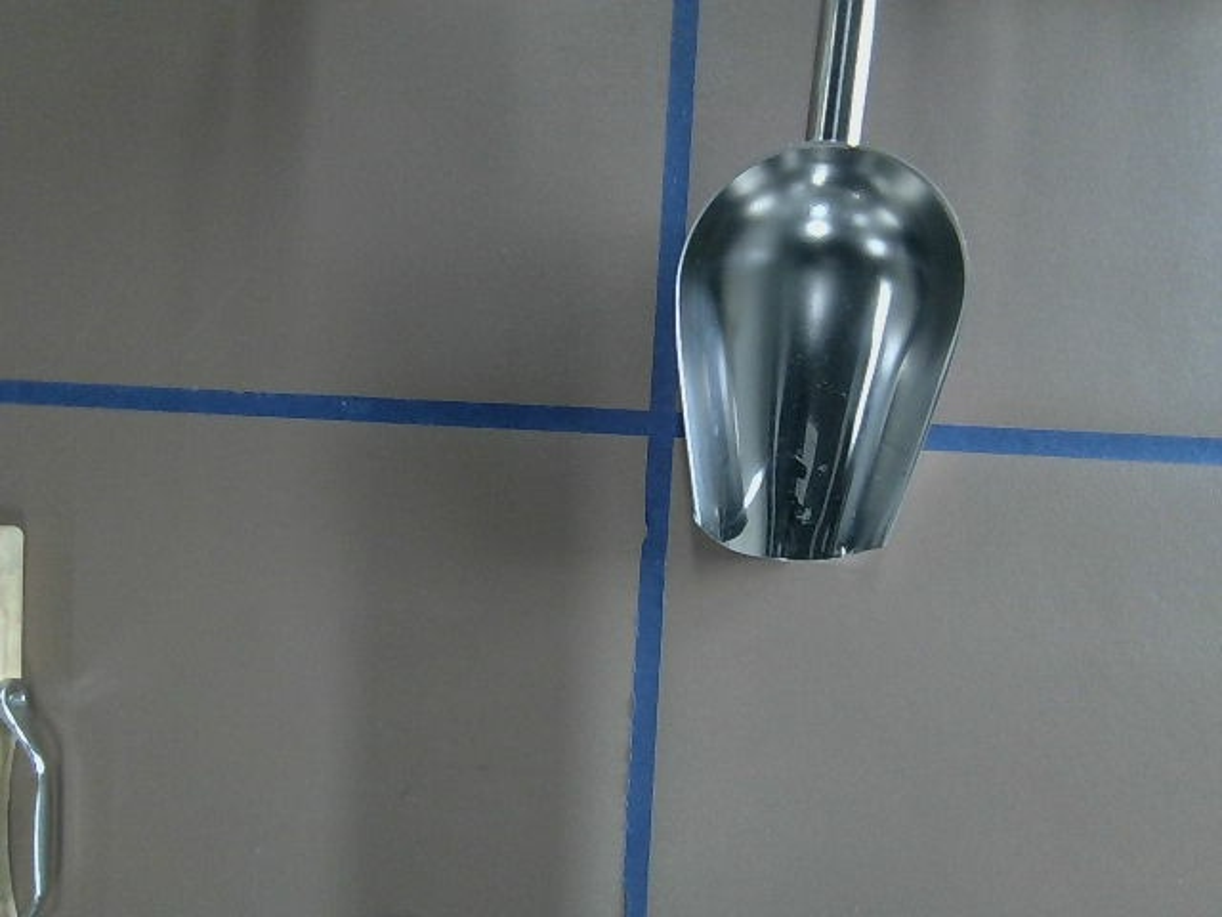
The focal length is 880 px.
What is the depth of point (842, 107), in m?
0.296
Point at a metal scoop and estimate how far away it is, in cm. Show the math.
Location: (821, 365)
Opposite edges: (676, 280), (965, 280)
Size in pixels = 965 - 676 = 289 px
True size ≈ 9.7 cm
Depth = focal length × true size / size in pixels = 880 × 9.7 / 289 = 29.5 cm
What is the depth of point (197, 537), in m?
0.359
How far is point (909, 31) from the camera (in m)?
0.338
